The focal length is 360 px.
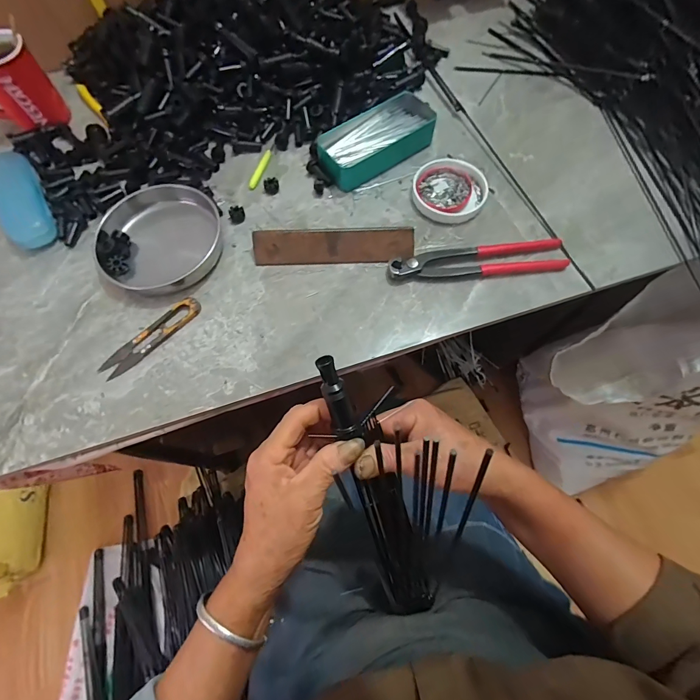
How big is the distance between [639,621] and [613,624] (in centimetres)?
1.7

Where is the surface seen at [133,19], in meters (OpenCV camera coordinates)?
(-0.299, -0.457, 0.498)

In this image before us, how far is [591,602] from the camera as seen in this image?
0.272 meters

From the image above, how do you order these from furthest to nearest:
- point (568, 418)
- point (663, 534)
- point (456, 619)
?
point (663, 534), point (568, 418), point (456, 619)

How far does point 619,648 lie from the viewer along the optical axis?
10.20 inches

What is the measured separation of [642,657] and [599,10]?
77.6cm

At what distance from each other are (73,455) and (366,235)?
37.7 cm

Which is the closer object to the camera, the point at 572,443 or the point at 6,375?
the point at 6,375

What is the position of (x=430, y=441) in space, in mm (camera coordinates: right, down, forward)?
(63, 72, 283)

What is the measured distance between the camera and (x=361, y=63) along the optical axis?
525 mm

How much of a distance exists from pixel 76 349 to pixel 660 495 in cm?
150.8

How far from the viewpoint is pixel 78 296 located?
411 mm

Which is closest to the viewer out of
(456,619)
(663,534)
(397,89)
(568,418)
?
(456,619)

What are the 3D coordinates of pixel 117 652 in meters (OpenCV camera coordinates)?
(-0.593, 0.771, 0.919)

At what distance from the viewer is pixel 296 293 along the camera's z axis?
0.406 m

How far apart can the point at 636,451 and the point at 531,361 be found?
0.347 metres

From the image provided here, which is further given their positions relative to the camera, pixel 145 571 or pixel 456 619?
pixel 145 571

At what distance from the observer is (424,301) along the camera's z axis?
1.315 feet

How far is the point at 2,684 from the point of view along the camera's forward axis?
93.1 cm

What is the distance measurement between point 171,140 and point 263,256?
21.9cm

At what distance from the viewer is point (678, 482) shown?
1.116 meters

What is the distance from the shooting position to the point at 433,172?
46.6 centimetres

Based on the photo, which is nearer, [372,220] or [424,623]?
[424,623]
